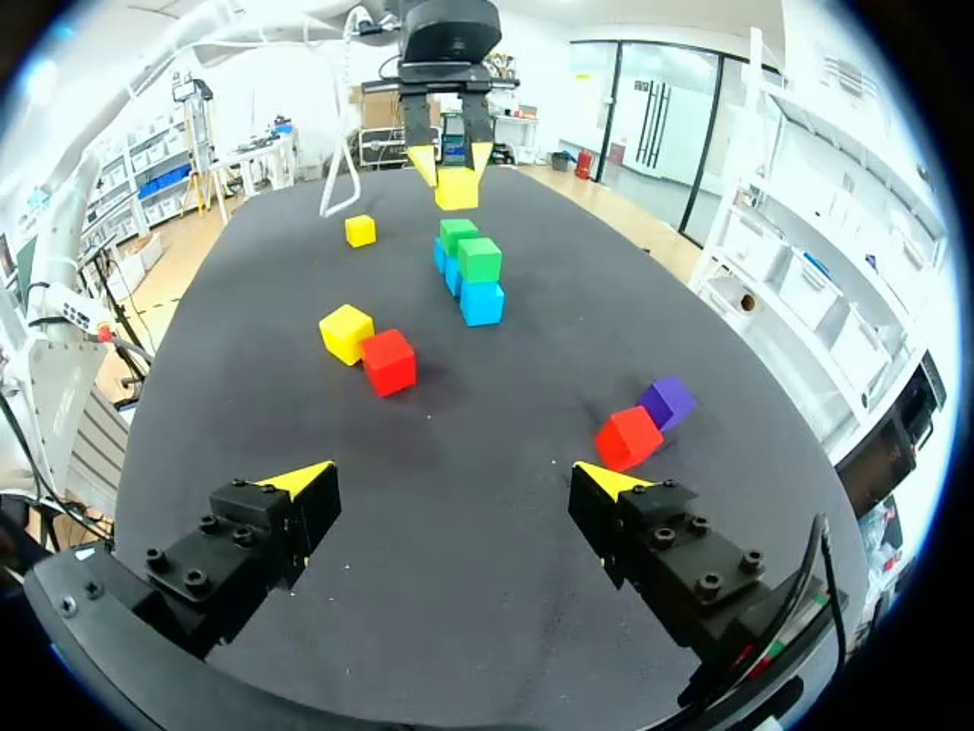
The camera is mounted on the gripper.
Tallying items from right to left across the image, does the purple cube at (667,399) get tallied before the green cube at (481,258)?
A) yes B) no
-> A)
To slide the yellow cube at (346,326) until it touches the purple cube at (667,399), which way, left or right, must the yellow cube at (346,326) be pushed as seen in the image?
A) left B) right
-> B)
